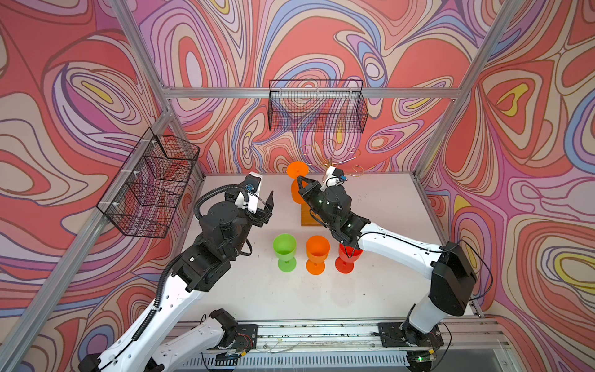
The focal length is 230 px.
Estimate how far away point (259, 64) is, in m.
0.871
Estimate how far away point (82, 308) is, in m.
0.574
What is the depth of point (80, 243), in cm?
55.9
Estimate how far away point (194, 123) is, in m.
1.038
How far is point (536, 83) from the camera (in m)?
0.651
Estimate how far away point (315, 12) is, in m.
0.766
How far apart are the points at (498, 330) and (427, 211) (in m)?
0.505
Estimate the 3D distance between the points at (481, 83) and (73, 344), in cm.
149.8
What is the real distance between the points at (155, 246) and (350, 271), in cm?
76.8
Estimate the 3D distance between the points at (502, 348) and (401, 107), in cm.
95.2
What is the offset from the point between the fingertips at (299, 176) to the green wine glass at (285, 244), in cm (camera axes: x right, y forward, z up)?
-5.2, 8.5, -24.4
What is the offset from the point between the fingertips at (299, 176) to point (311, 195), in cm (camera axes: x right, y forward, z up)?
3.7, -7.9, -6.2
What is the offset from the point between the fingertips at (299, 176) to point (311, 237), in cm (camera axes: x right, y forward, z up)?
4.5, 4.8, -21.3
